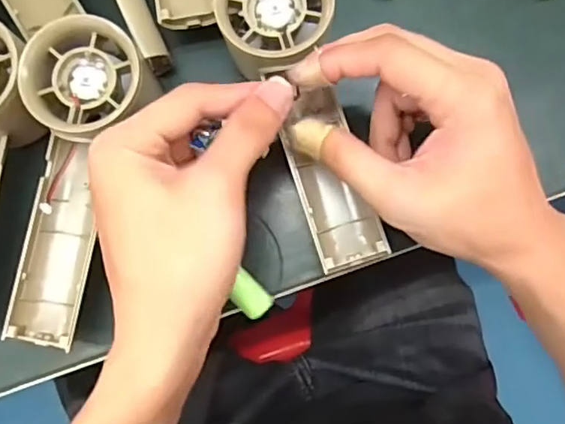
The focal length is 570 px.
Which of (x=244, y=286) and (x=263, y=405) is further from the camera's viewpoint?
(x=263, y=405)

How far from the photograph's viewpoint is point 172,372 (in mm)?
214

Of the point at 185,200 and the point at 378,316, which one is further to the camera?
the point at 378,316

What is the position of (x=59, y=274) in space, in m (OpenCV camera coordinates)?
(-0.113, 0.031, 0.295)

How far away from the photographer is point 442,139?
23.0 centimetres

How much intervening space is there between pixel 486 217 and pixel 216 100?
125 mm

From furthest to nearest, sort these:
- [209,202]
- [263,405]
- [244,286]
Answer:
[263,405], [244,286], [209,202]

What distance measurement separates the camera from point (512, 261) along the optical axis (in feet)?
0.837

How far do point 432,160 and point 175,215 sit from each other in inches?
4.19

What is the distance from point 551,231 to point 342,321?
0.285 m

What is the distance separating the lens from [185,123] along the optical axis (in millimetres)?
240

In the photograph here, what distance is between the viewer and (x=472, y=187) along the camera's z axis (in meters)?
0.234

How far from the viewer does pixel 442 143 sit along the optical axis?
0.230 meters

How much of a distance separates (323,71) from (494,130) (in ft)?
0.242

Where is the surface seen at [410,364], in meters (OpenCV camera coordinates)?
(0.108, 0.127, 0.482)

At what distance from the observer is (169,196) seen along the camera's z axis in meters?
0.216

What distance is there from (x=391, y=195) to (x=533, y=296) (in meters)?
0.084

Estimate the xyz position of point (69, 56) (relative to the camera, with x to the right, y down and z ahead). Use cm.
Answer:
(-10.3, -7.6, 27.9)

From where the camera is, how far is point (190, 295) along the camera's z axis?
0.693ft

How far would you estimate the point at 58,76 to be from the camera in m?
0.278

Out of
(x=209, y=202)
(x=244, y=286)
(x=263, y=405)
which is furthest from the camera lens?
(x=263, y=405)

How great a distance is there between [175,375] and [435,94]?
14.7 centimetres
